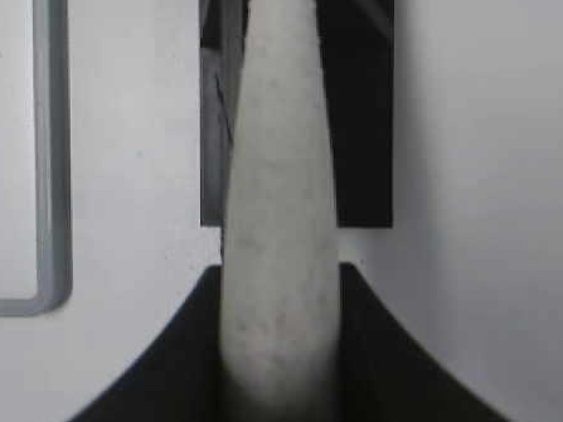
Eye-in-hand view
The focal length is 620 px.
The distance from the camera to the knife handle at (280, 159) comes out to 0.095 meters.
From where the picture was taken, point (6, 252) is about 0.264 meters away.
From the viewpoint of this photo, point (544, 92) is 0.247 meters away.
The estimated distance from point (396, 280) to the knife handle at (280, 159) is 0.175 meters.
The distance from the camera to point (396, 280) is 0.259 meters.
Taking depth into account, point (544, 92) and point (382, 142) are 0.068 meters apart.
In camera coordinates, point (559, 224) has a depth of 0.252 meters.
